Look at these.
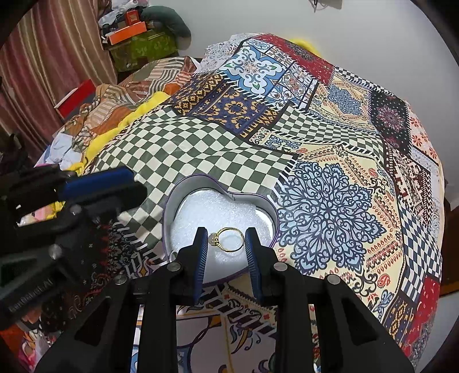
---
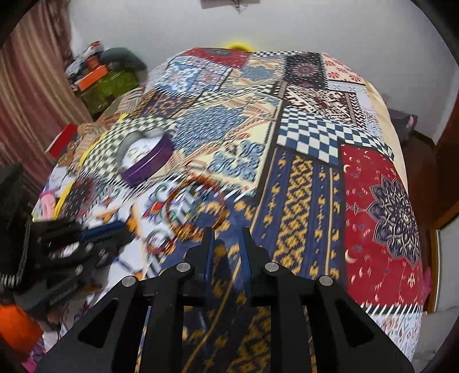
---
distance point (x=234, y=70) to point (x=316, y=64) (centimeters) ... 29.4
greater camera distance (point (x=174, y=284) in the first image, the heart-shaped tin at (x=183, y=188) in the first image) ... heart-shaped tin at (x=183, y=188) in the first image
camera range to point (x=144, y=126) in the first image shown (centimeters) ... 24.3
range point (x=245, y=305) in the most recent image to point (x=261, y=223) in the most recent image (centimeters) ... 7.2
